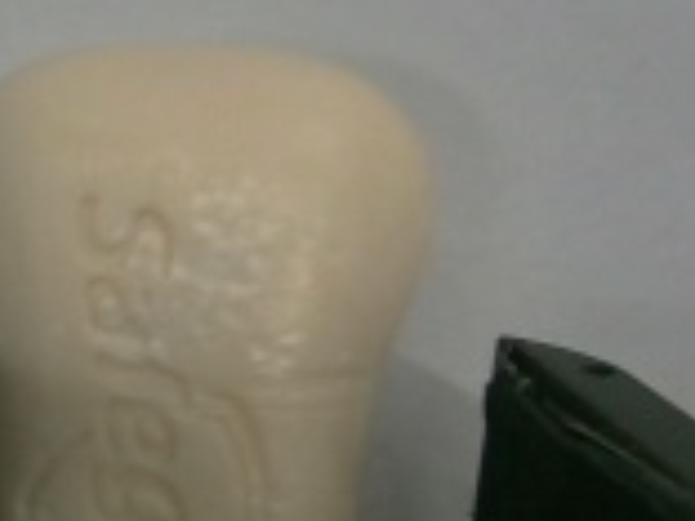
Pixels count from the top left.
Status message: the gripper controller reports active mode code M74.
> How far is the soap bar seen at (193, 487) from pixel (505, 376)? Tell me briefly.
Roughly 3.1 cm.
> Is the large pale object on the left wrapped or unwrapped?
The large pale object is unwrapped.
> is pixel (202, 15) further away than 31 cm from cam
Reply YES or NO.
NO
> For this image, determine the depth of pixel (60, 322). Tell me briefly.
I'd estimate 8.7 cm.
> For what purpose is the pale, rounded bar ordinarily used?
It is ordinarily used for washing the hands or body.
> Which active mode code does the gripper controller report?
The gripper controller reports active mode code M74.
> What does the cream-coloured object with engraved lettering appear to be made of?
It appears to be made of soap.
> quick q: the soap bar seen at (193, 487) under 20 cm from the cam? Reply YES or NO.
YES
